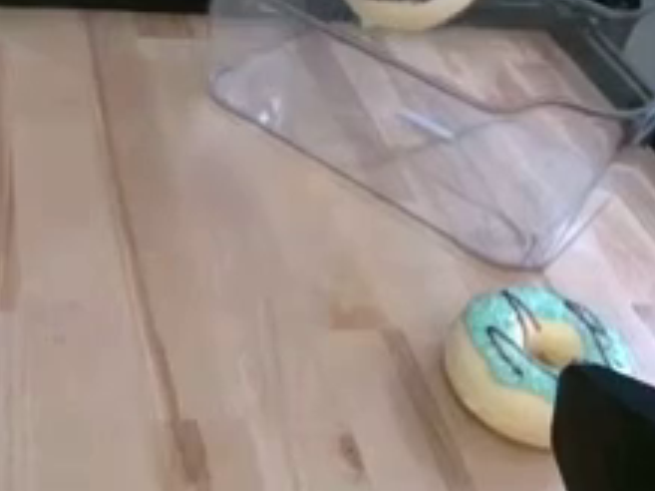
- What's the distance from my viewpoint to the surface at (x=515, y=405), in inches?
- Roughly 16.6 in
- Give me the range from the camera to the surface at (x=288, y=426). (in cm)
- Roughly 40.9 cm
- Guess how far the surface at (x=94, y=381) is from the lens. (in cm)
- Roughly 40.0 cm
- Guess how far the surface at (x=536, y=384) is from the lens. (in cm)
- Roughly 42.4 cm
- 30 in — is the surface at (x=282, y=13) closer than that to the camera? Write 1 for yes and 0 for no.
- 1
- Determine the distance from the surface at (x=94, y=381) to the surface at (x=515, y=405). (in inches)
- Roughly 7.0 in
